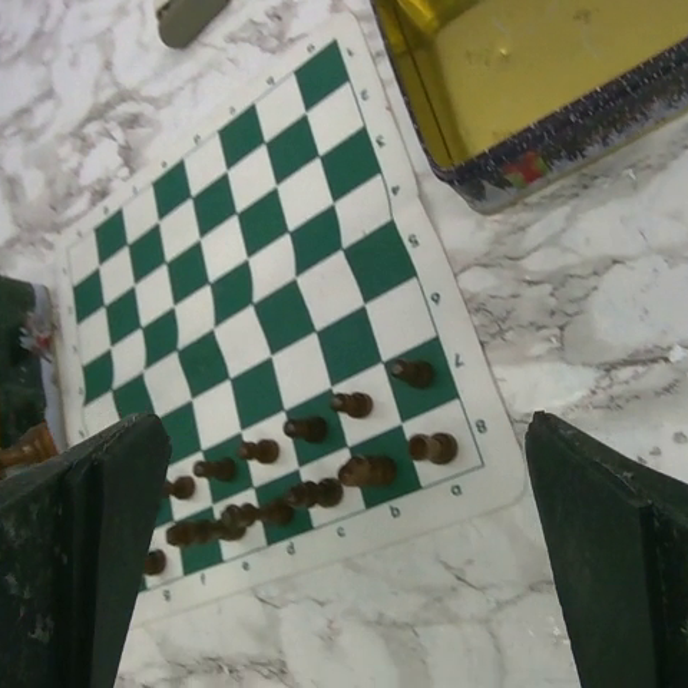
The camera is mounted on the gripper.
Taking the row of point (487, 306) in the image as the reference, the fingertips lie below it.
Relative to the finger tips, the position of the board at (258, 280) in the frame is higher.
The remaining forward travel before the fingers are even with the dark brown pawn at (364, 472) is 2.9 inches.
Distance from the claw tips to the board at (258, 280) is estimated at 11.1 inches.
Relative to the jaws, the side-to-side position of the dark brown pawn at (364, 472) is 0.2 inches to the right.
